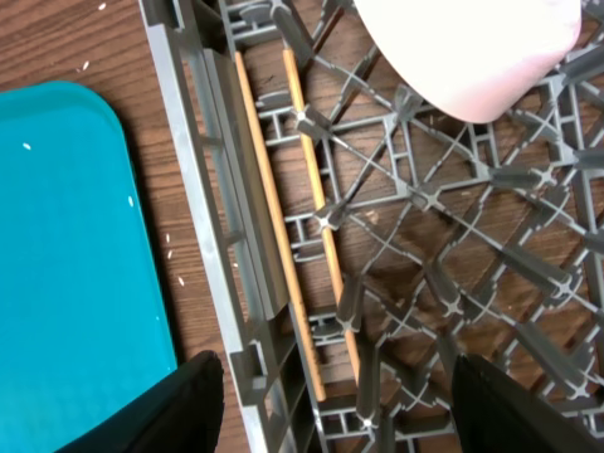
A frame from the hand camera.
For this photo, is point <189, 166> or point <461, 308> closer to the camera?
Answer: point <189, 166>
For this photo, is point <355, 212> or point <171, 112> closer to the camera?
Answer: point <171, 112>
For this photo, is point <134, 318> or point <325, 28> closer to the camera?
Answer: point <325, 28>
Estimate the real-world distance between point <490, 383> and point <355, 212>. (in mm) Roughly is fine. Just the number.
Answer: 209
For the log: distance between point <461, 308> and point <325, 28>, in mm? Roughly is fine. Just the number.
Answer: 211
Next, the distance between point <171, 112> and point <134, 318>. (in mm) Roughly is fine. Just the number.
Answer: 193
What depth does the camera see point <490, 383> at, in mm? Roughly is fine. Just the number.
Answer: 73
